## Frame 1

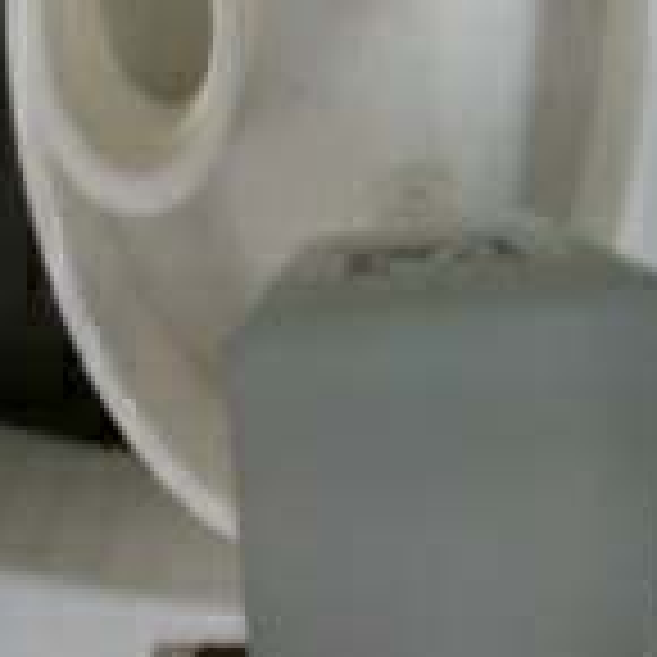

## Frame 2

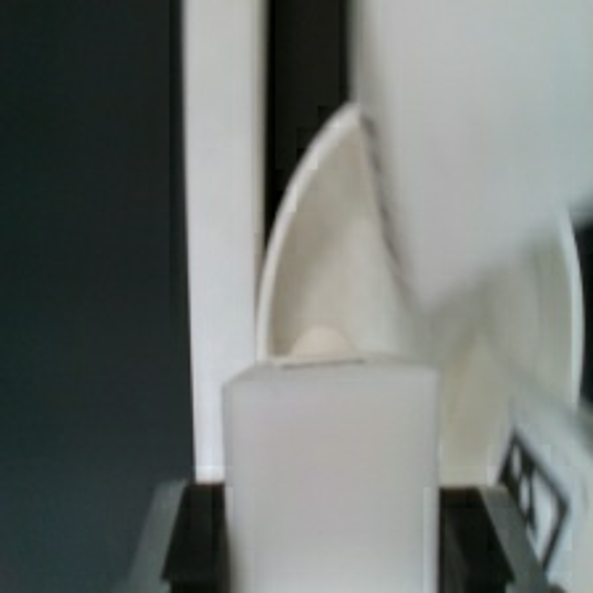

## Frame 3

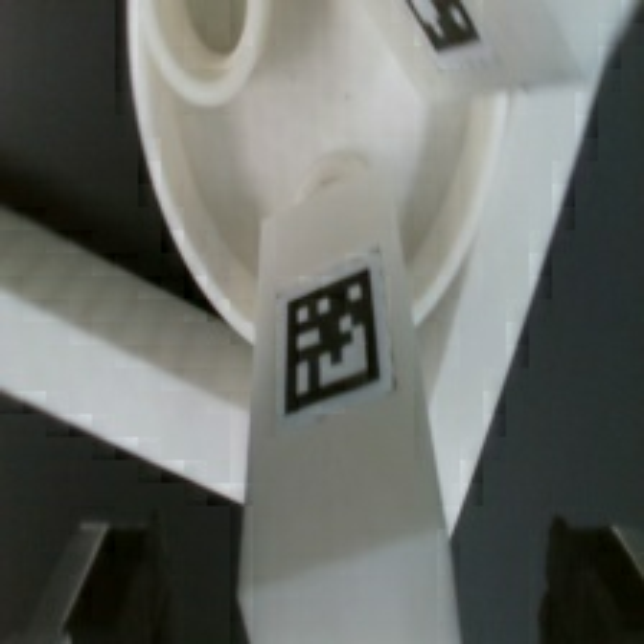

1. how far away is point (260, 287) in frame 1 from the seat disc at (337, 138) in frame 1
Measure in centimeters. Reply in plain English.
That's roughly 2.2 centimeters.
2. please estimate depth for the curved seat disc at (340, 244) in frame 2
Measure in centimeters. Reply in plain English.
Roughly 15.2 centimeters.
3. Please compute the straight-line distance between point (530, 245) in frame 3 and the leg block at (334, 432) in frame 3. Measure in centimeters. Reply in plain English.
~7.8 centimeters
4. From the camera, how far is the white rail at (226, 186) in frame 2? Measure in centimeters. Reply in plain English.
12.8 centimeters.
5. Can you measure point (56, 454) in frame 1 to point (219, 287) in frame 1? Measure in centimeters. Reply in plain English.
About 3.9 centimeters.
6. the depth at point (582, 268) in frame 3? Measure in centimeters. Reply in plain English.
I'd say 16.8 centimeters.
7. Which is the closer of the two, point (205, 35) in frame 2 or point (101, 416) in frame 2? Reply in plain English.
The nearer one is point (205, 35) in frame 2.
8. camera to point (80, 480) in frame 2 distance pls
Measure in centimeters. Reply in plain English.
17.4 centimeters, roughly.
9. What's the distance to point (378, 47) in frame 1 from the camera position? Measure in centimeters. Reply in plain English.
Depth: 13.3 centimeters.
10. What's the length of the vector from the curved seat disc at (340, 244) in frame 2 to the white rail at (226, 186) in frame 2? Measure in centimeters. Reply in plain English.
About 4.5 centimeters, straight-line.
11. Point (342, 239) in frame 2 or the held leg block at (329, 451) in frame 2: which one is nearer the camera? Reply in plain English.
That's the held leg block at (329, 451) in frame 2.
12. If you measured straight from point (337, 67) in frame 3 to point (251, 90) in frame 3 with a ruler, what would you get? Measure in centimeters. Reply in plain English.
Straight line: 2.7 centimeters.
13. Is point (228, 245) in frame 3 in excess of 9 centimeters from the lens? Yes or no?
Yes
